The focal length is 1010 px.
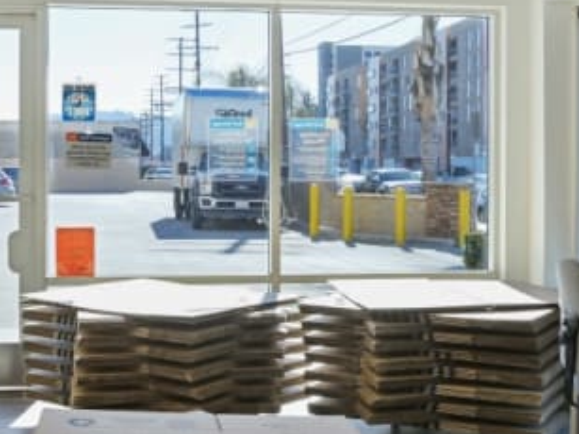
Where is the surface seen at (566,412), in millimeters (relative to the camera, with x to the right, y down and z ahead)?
(1397, 989, 5168)

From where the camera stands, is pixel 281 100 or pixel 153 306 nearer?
pixel 153 306

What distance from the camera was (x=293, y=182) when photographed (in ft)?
20.9

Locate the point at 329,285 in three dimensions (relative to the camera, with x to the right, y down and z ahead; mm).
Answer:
(235, 416, 6081)

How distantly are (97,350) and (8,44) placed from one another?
2328mm

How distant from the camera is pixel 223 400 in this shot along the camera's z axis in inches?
195

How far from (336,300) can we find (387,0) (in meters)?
2.04

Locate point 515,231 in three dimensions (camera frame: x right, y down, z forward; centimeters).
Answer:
(142, 9, 647)

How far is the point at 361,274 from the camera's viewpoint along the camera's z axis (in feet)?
21.0

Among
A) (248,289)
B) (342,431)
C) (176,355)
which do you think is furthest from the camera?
(248,289)

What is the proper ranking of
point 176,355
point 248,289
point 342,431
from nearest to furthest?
1. point 342,431
2. point 176,355
3. point 248,289

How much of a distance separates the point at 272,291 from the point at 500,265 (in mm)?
1487

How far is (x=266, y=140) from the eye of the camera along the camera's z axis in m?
6.35

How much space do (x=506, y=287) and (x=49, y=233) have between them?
9.08 ft

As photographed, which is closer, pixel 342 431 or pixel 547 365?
pixel 342 431

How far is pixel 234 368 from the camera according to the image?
502 cm

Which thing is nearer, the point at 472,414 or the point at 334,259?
the point at 472,414

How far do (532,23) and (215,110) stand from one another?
6.73 feet

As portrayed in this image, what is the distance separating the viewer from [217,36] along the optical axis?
633cm

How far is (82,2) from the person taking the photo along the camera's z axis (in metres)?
6.20

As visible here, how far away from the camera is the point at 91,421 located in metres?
1.96

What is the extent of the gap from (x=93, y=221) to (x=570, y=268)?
328cm

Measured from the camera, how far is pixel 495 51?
655 cm
